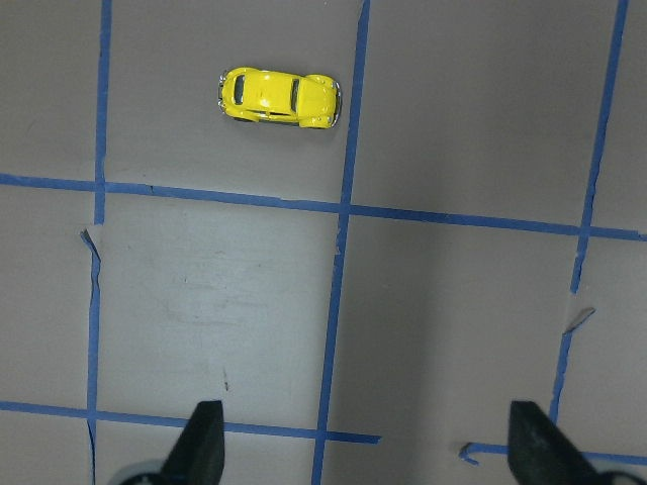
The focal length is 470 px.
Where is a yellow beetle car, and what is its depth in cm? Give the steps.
Position in the image: (253, 95)
Endpoints: (218, 90), (340, 103)
Span in pixels = sqrt((340 - 218)^2 + (103 - 90)^2) = 123 px
Real span ≈ 11.4 cm
Depth = focal length * real span / span in pixels = 470 * 11.4 / 123 = 43.6 cm
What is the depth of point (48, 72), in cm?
44.5
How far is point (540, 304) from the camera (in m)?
0.478
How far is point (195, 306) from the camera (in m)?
0.476
